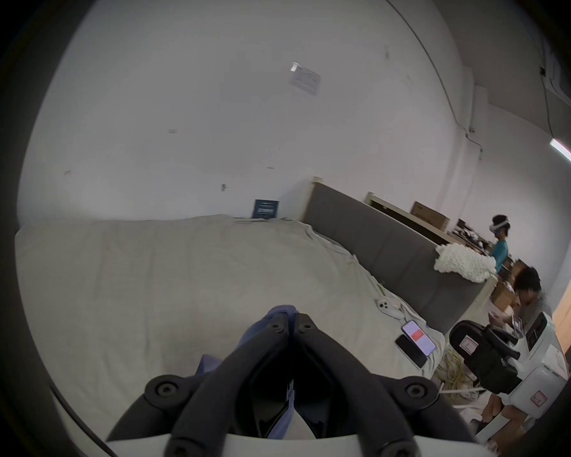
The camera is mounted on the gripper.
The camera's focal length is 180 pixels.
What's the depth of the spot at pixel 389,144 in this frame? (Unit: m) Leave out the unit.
1.564

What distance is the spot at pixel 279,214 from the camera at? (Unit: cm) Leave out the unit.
130.9

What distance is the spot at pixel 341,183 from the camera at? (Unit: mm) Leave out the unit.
1486

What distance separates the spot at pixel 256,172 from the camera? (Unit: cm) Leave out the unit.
107.7

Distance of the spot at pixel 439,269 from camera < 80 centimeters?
yes

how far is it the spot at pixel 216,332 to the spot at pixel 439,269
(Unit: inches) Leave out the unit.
29.1

